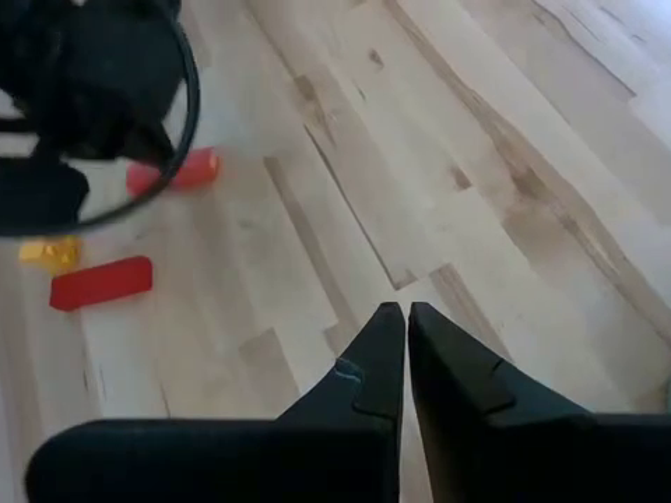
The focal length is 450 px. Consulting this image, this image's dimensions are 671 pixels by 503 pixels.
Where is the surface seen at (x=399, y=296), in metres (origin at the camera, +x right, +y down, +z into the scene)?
(0.044, 0.031, 0.312)

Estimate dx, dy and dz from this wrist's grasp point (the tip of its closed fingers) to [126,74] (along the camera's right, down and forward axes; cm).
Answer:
(-12.8, -11.0, 13.6)

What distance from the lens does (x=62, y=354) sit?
0.36 m

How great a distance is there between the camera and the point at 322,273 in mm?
332

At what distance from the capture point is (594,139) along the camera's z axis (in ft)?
1.05

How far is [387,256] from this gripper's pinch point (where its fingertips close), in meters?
0.22

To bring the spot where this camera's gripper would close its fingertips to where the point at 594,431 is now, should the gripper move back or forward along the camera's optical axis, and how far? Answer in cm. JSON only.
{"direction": "back", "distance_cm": 7.4}

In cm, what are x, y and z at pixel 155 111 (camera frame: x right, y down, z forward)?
(-9.9, -7.7, 25.8)

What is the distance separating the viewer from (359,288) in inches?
12.61

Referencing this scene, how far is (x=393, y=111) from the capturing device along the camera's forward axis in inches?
14.62

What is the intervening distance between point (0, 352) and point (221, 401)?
0.624 feet

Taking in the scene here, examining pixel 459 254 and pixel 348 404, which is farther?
pixel 459 254

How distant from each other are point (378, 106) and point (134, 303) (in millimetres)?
247

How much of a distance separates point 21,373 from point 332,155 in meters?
0.29

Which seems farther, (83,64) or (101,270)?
(101,270)

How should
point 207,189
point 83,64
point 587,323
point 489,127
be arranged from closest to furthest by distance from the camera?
point 83,64 < point 587,323 < point 489,127 < point 207,189

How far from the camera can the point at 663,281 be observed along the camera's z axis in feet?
0.90

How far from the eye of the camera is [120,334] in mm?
351

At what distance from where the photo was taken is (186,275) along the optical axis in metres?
0.36

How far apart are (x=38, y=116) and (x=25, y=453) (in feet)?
0.76

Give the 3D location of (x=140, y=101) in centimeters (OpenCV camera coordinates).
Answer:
(-10.3, -8.0, 24.9)

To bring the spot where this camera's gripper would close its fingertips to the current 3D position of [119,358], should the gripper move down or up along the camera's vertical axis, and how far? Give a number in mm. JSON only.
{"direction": "down", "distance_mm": 60}

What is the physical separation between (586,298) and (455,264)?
87 mm

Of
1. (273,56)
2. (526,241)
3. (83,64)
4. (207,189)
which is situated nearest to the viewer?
(83,64)

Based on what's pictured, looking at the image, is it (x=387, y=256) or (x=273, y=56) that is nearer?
(x=387, y=256)

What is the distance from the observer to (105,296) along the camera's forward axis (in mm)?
357

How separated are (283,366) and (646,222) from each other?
264 mm
